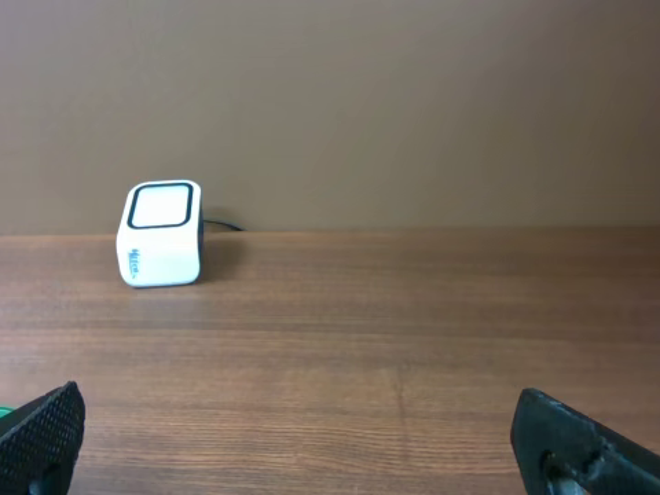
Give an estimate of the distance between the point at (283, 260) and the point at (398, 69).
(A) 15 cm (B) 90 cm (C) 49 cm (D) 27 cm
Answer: (D)
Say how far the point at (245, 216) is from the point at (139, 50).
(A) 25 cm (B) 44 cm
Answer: (A)
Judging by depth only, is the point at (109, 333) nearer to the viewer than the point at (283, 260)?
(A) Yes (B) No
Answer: (A)
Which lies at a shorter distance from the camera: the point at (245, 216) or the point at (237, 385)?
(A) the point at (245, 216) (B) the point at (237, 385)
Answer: (B)
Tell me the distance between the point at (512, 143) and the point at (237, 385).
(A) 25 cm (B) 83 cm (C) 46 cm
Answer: (C)
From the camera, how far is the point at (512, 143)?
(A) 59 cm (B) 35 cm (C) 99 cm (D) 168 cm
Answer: (A)
